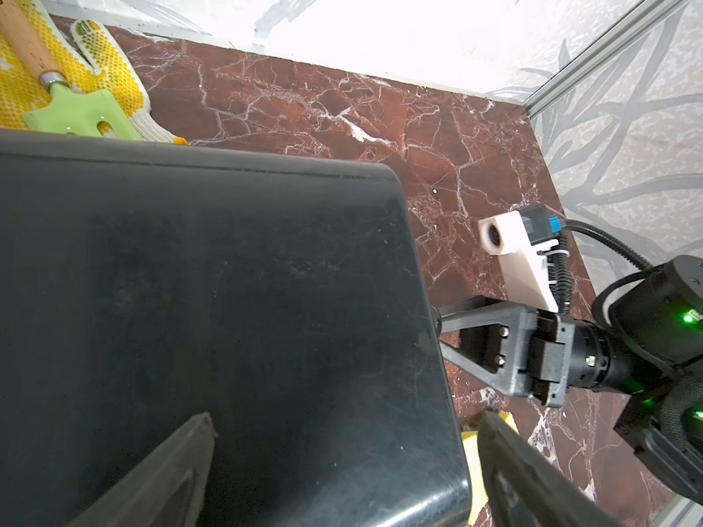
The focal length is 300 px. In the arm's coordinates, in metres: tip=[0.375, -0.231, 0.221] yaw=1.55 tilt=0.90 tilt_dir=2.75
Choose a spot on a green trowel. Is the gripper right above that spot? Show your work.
Green trowel: pixel (74, 114)
Going straight down, the gripper lands at: (317, 420)
Offset right in the picture: about -0.177 m
Offset up in the picture: about 0.221 m
Picture right, in the arm's axes = (cos(yaw), sin(yaw)) = (cos(1.55), sin(1.55)) = (0.021, 1.000)
Picture up, in the arm's axes = (-sin(yaw), cos(yaw)) = (-1.000, 0.021)
Move = offset right * picture right + offset up * picture up = -0.177 * (0.021, 1.000) + 0.221 * (-1.000, 0.021) = (-0.225, -0.172) m
Goal = tip + move = (0.375, -0.231) + (-0.225, -0.172) = (0.150, -0.403) m
Length of the move = sqrt((-0.225)^2 + (-0.172)^2) = 0.283 m
Lined up (within 0.02 m)? 0.283 >= 0.02, so no
